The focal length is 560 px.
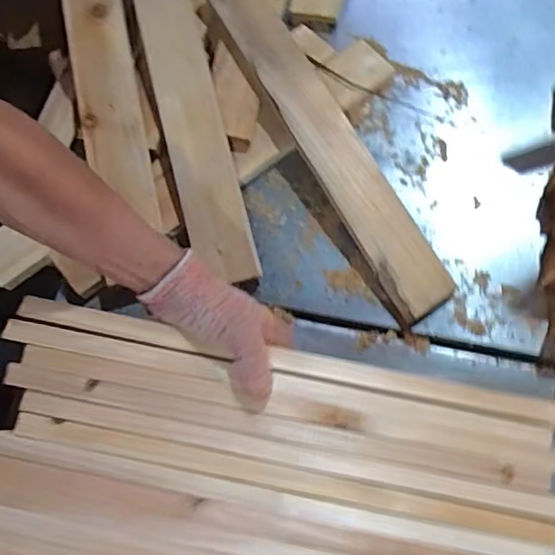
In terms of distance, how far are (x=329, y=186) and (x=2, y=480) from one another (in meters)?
0.417

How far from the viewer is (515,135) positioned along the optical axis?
67.9 cm

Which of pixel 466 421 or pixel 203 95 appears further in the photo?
pixel 203 95

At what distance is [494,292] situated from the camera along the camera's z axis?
2.026 ft

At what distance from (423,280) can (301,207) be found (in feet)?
0.558

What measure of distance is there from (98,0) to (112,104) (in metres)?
0.144

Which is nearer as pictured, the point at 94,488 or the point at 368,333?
the point at 94,488

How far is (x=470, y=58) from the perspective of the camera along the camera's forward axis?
71.8cm

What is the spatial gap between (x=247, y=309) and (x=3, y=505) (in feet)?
0.836

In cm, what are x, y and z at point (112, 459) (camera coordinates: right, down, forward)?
(-13.9, 15.2, 50.7)

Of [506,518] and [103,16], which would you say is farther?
[103,16]

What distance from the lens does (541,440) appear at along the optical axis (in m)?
0.503

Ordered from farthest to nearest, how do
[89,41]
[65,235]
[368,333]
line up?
[89,41], [368,333], [65,235]

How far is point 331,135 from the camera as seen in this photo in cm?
64.0

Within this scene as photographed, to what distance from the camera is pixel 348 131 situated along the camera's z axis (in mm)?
645

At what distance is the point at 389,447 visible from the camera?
1.645 feet

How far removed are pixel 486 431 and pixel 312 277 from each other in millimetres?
243

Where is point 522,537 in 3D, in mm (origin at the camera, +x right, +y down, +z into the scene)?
(208, 218, 482)

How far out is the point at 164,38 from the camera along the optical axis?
26.98 inches

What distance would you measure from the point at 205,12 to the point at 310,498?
1.917ft

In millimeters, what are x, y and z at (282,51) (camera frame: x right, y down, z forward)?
(7, -278, 666)

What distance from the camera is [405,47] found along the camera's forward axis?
0.733 m

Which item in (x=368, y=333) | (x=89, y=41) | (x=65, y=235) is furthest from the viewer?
(x=89, y=41)
